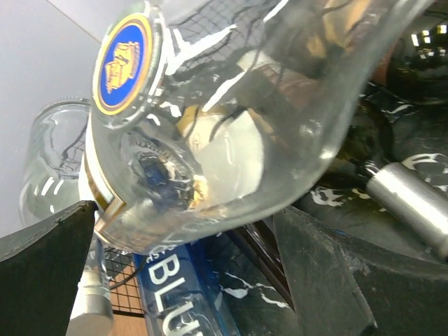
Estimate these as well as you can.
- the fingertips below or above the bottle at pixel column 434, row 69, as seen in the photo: below
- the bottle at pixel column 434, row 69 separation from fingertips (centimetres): 19.8
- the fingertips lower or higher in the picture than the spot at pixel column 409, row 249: higher
